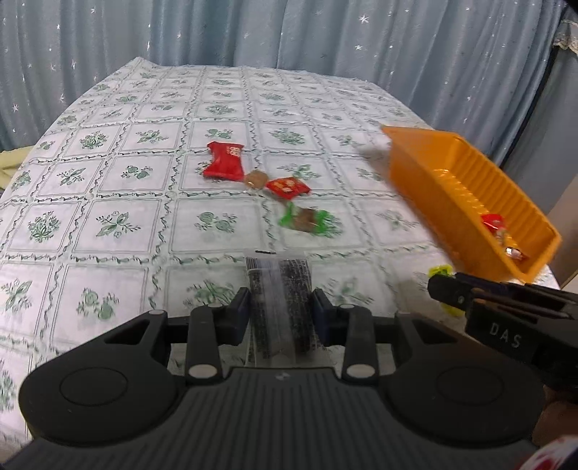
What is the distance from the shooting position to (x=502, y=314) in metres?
0.093

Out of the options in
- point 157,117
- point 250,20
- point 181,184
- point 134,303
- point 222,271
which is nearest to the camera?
point 134,303

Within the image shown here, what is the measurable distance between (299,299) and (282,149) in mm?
267

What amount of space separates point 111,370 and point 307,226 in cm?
23.0

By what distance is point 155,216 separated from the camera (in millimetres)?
247

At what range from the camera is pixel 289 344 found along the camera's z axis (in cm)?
13.3

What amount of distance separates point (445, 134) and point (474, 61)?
0.871m

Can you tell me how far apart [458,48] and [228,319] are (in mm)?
1112

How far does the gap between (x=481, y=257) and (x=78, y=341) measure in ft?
1.232

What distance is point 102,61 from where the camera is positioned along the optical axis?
58.2cm

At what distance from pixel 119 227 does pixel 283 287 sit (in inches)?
7.10

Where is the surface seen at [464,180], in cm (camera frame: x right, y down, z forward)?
(32.3, -8.5, 39.3)

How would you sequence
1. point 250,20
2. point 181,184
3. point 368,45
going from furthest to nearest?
point 368,45 → point 250,20 → point 181,184

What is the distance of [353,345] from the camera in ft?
0.239

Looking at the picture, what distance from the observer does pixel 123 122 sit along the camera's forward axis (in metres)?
0.364

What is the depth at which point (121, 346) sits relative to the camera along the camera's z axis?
0.207ft

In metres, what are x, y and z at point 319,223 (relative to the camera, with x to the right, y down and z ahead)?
(0.039, -0.006, 0.274)

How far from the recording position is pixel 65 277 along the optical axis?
18.1 cm

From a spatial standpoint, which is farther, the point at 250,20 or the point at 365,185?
the point at 250,20

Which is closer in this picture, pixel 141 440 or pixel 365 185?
pixel 141 440

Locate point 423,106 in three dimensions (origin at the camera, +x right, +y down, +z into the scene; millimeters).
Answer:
(568, -492, 897)

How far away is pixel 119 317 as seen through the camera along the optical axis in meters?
0.172

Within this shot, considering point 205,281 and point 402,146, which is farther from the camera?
point 402,146
